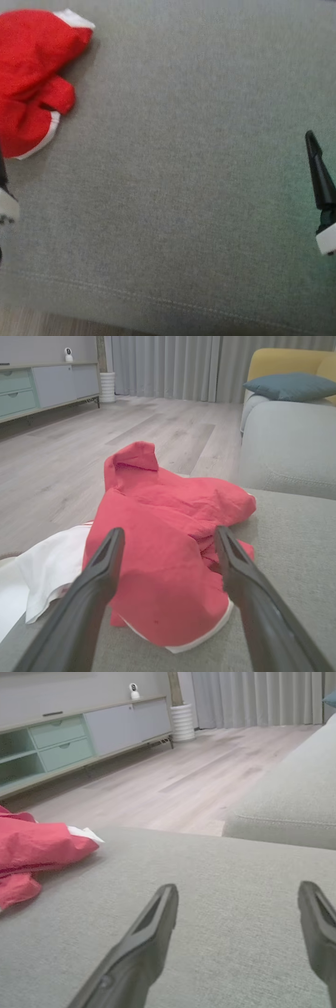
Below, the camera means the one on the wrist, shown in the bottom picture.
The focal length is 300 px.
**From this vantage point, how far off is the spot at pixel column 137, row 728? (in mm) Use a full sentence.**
The spot at pixel column 137, row 728 appears at a camera distance of 2905 millimeters.

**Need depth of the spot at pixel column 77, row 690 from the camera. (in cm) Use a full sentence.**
In this image, the depth of the spot at pixel column 77, row 690 is roughly 283.7 centimeters.

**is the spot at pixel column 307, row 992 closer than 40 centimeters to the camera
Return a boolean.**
True

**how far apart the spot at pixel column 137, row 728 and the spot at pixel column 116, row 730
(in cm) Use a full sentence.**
The 3D distance between the spot at pixel column 137, row 728 and the spot at pixel column 116, row 730 comes to 25.6 centimeters.

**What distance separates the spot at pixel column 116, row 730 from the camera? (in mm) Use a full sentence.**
The camera sees the spot at pixel column 116, row 730 at a depth of 2720 millimeters.

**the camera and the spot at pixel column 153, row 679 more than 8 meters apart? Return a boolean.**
False

